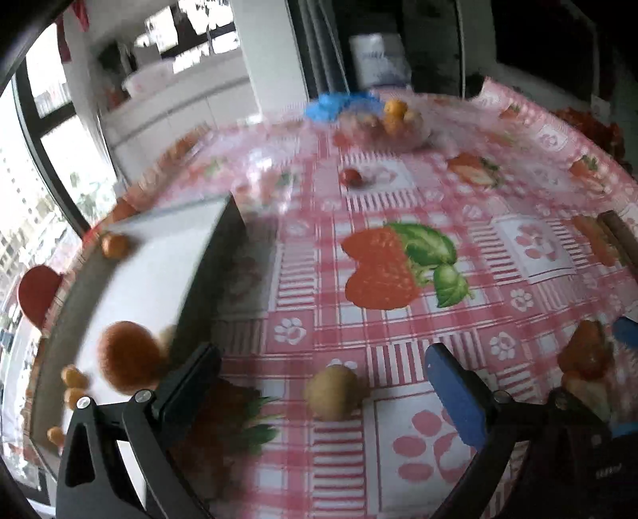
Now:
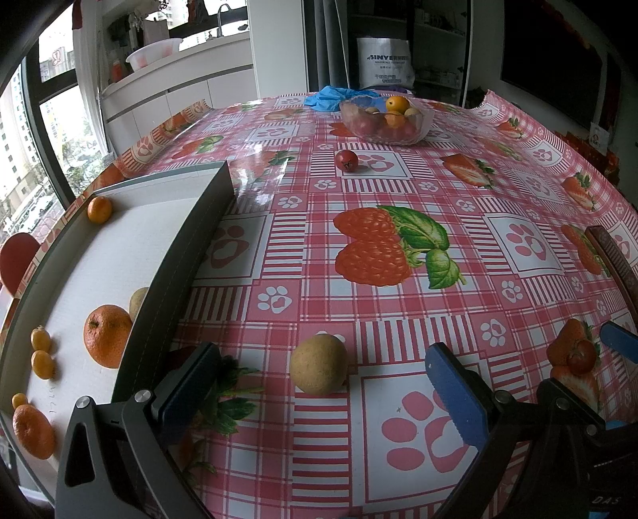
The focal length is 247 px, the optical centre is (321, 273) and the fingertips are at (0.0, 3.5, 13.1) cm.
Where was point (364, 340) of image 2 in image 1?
[375, 364]
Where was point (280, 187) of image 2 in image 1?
[287, 212]
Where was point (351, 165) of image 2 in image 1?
[354, 182]
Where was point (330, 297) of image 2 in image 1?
[342, 325]
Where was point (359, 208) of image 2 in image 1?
[365, 228]
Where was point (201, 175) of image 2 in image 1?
[208, 207]
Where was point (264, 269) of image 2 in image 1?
[278, 301]
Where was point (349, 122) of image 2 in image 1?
[349, 135]
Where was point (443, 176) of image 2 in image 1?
[448, 181]
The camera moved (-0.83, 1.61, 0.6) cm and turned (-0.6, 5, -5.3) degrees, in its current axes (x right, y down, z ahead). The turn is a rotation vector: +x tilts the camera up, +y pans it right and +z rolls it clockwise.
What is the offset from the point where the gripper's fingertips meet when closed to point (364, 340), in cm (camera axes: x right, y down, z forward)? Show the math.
In image 1: (375, 364)
Lens distortion: too large to triangulate
Estimated depth ≈ 12.1 cm
Right of the camera ≈ 2.2 cm
Down from the camera ≈ 3.4 cm
Offset = (right, down, depth) − fingertips = (2.2, 3.4, 12.1) − (0.0, 3.5, 13.1) = (2.2, -0.1, -1.0) cm
Between the fingers? maybe
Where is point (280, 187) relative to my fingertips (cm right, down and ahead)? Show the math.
In image 1: (287, 212)
Lens distortion: too large to triangulate
Estimated depth ≈ 21.6 cm
Right of the camera ≈ -3.8 cm
Down from the camera ≈ -7.9 cm
Offset = (right, down, depth) − fingertips = (-3.8, -7.9, 21.6) − (0.0, 3.5, 13.1) = (-3.8, -11.4, 8.5) cm
Between the fingers? no
